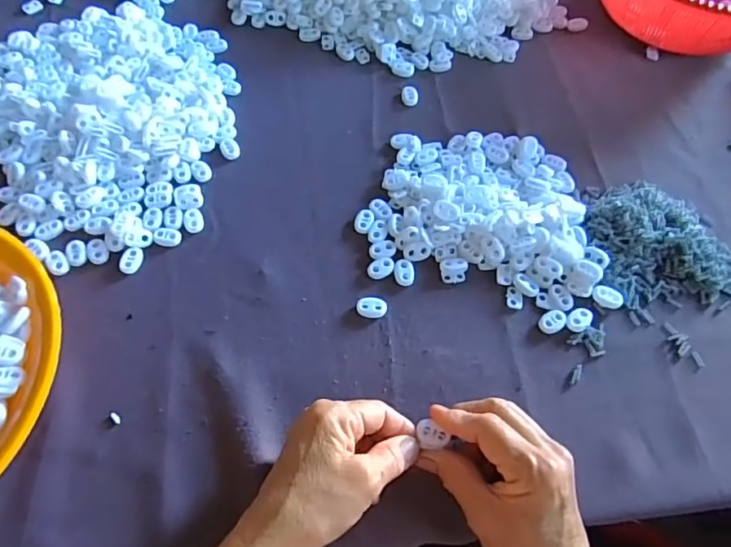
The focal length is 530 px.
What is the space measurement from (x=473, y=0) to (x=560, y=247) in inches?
11.90

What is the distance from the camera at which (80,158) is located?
1.480ft

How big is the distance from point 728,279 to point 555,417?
0.638ft

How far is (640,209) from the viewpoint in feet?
1.42

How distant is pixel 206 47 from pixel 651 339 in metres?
0.49

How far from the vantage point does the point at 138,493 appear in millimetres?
342

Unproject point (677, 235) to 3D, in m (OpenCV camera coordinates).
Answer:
(0.256, -0.031, 0.431)

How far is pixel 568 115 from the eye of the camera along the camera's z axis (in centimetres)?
51.0

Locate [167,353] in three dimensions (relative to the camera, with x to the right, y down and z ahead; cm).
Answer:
(-14.4, 5.8, 38.8)

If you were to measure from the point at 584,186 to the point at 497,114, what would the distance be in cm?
10.9

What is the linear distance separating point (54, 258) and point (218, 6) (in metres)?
0.34

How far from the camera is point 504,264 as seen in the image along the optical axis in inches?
16.72

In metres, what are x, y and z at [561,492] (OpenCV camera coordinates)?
(0.108, 0.120, 0.295)

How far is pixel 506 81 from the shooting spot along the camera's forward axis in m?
0.54

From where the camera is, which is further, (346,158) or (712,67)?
(712,67)

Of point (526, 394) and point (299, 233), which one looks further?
point (299, 233)

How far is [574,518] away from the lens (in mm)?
302

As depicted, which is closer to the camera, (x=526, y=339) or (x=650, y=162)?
(x=526, y=339)

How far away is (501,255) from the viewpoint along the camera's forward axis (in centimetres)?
42.3

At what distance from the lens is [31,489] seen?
343mm

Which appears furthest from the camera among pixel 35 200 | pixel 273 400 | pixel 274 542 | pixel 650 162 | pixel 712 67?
pixel 712 67

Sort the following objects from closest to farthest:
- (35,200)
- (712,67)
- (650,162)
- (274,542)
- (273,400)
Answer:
(274,542)
(273,400)
(35,200)
(650,162)
(712,67)
